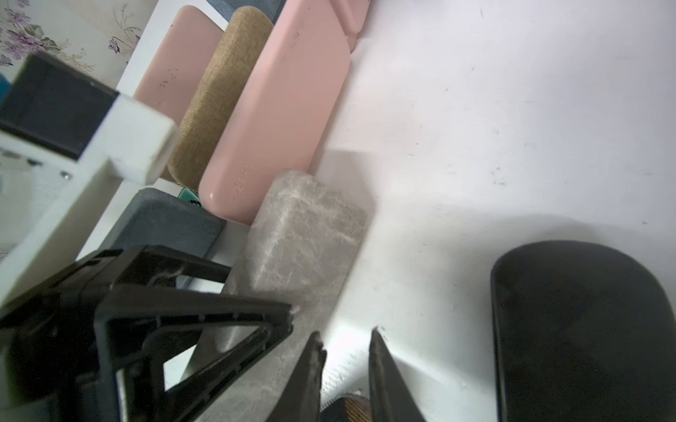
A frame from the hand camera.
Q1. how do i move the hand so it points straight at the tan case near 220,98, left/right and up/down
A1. left 0.100 metres / up 0.078 metres

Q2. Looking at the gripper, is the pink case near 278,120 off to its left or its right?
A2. left

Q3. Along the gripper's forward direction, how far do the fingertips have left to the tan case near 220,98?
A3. 0.153 metres

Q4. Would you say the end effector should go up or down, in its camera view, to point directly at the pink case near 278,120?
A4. up

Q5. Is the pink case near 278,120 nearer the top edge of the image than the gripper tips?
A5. yes

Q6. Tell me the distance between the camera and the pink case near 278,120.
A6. 0.170 metres

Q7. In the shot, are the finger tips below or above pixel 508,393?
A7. above

